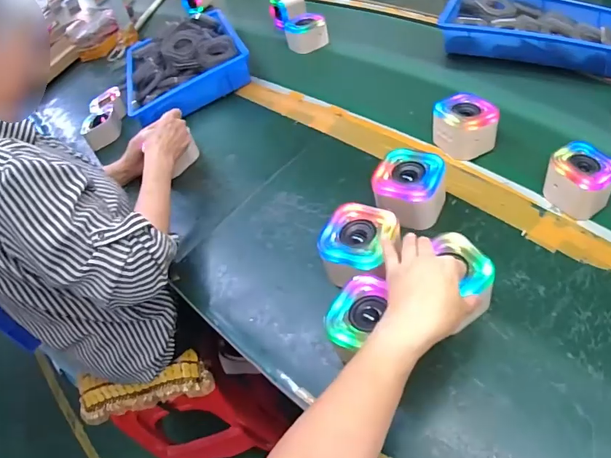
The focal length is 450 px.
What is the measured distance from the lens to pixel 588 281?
488 mm

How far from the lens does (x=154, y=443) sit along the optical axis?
3.215 ft

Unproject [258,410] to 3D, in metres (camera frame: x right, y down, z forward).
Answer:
(-0.135, 0.440, 1.052)

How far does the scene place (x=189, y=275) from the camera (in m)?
0.67

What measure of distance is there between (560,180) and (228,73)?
2.323ft

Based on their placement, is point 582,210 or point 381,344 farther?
point 582,210

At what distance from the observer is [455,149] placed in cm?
66.6

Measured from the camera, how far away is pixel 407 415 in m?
0.46

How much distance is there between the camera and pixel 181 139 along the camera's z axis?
0.75 metres

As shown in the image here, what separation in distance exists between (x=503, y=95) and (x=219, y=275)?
616 mm

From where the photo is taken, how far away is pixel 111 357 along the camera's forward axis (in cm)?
70.6

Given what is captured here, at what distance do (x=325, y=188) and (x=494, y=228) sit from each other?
268 mm

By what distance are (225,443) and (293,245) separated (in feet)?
2.24

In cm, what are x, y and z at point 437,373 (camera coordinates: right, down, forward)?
(14.8, 16.6, 47.9)

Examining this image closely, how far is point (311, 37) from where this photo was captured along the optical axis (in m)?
0.99

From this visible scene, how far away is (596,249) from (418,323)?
319 mm

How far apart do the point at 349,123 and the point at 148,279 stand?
17.07 inches

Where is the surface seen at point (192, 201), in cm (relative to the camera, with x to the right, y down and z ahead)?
(-20.3, -5.0, 77.8)

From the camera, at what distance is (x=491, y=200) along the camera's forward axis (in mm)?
608
